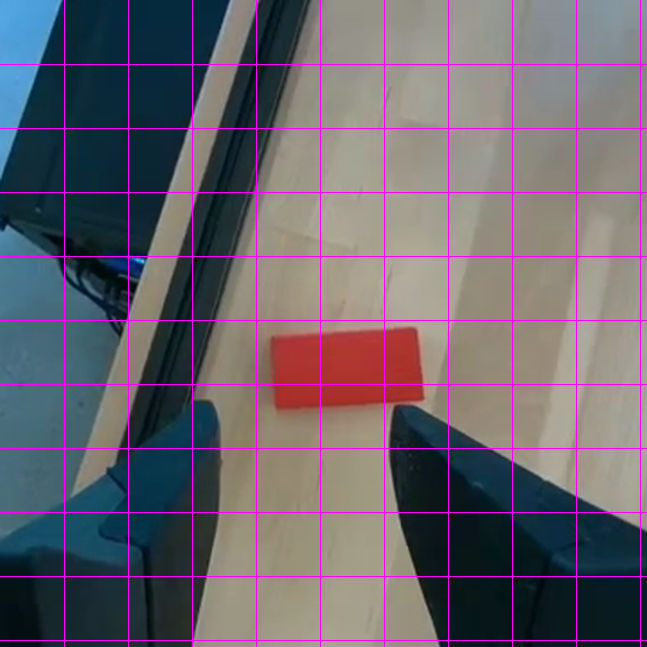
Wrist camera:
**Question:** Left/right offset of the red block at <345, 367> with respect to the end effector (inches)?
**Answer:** 1.0 right

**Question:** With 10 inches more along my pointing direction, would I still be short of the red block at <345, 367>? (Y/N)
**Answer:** N

